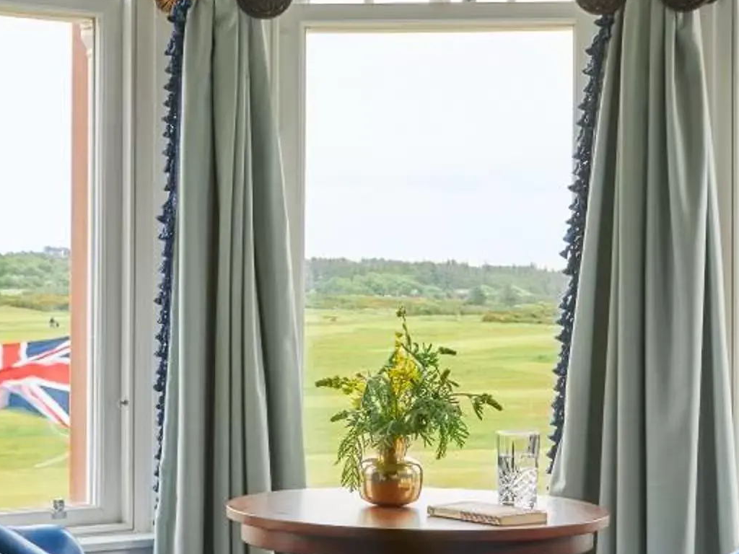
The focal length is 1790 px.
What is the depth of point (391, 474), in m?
3.779
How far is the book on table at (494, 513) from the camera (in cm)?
360.2
